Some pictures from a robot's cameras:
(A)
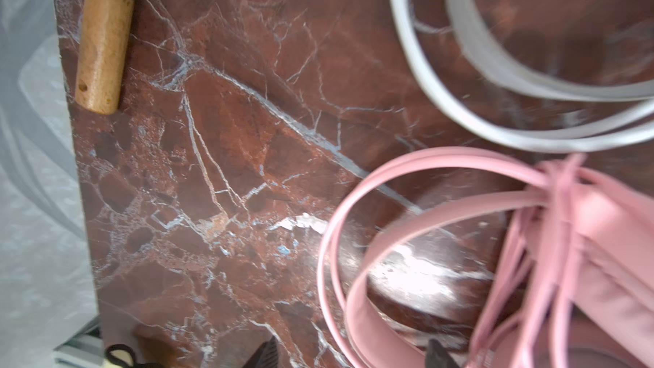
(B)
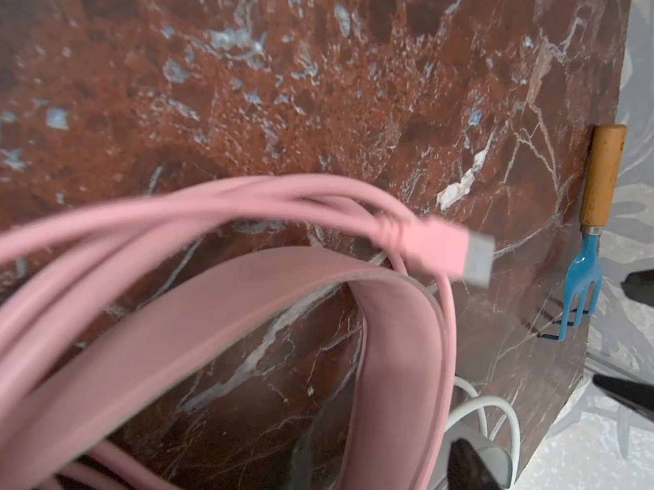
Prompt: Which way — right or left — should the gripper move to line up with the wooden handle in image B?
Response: Right.

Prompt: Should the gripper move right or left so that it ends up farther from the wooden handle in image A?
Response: Right.

